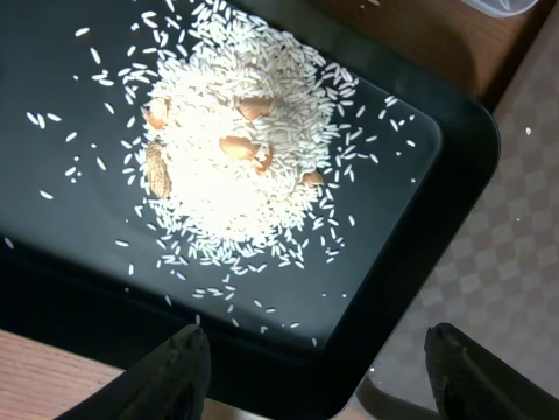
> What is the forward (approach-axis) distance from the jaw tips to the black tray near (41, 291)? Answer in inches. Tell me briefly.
Estimated 3.3 inches.
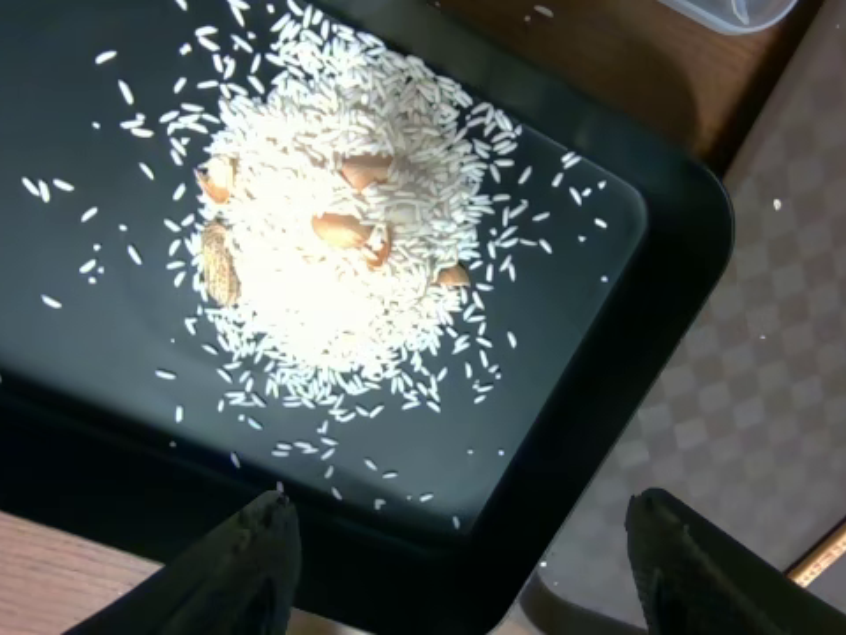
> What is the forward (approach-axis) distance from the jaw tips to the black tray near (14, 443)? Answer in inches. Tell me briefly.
Estimated 3.2 inches.
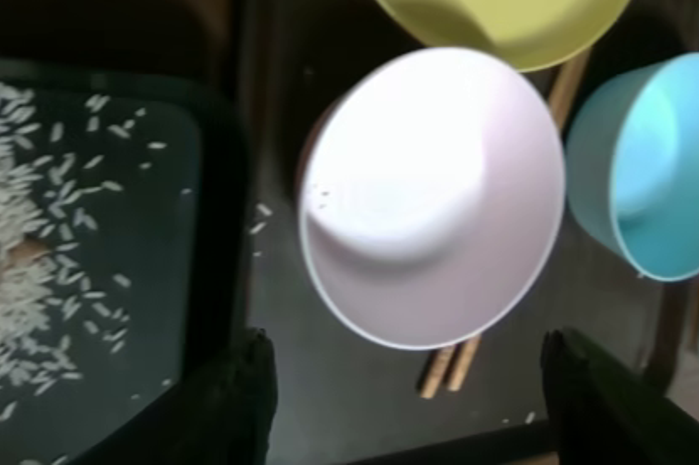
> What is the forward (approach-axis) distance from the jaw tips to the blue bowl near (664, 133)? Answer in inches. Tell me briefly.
Estimated 9.1 inches.
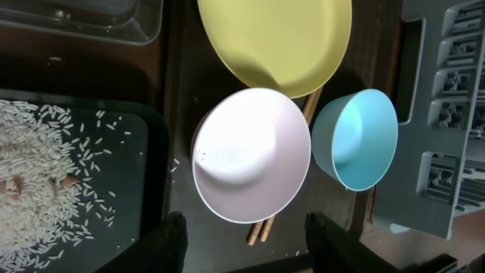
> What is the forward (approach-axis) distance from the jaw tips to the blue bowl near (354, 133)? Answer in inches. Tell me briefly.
Estimated 9.1 inches.
